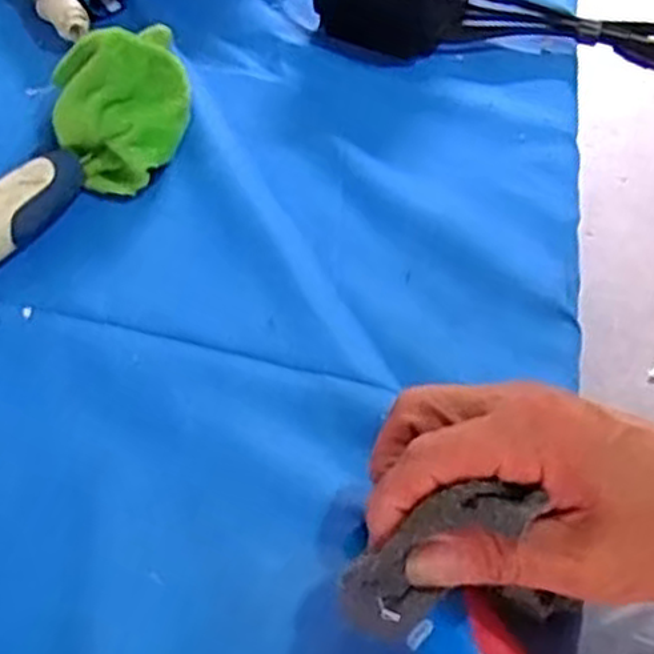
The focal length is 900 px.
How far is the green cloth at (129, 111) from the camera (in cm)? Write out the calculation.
Opposite edges: (120, 27), (121, 199)
True span ≈ 9.1 cm
Span in pixels = √((121 - 120)² + (199 - 27)²) = 172 px
Depth = focal length · true span / span in pixels = 900 · 9.1 / 172 = 47.6 cm
